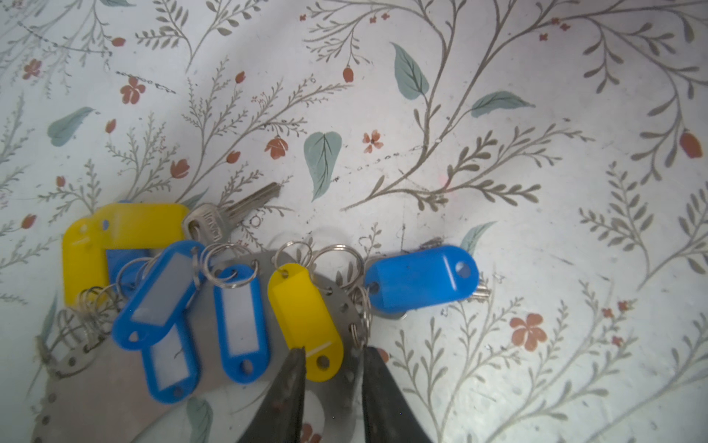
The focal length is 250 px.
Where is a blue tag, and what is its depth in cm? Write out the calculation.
Location: (429, 277)
Edge pixels: (368, 290), (477, 267)
Span in the image = √((477 - 368)² + (290 - 267)²) = 111 px
Physical span ≈ 4.6 cm
Distance from the camera = focal length × physical span / span in the image = 250 × 4.6 / 111 = 10.4 cm
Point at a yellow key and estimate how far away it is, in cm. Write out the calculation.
Location: (124, 225)
Edge pixels: (63, 270), (174, 203)
Span in the image = √((174 - 63)² + (270 - 203)²) = 130 px
Physical span ≈ 6.6 cm
Distance from the camera = focal length × physical span / span in the image = 250 × 6.6 / 130 = 12.7 cm
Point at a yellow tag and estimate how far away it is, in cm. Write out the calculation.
Location: (301, 311)
Edge pixels: (282, 333), (328, 312)
Span in the image = √((328 - 282)² + (333 - 312)²) = 51 px
Physical span ≈ 2.2 cm
Distance from the camera = focal length × physical span / span in the image = 250 × 2.2 / 51 = 10.8 cm
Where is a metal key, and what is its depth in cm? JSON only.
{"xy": [210, 223], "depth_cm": 12.7}
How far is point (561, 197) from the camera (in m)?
0.11
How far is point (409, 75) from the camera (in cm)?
12.7
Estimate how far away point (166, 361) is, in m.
0.12
